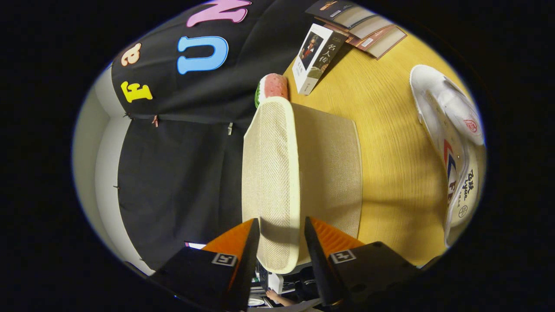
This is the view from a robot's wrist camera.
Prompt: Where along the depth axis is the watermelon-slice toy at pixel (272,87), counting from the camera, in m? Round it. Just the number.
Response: 0.48

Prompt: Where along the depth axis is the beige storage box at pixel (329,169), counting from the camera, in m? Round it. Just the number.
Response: 0.19

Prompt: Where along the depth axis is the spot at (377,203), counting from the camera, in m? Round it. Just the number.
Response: 0.20

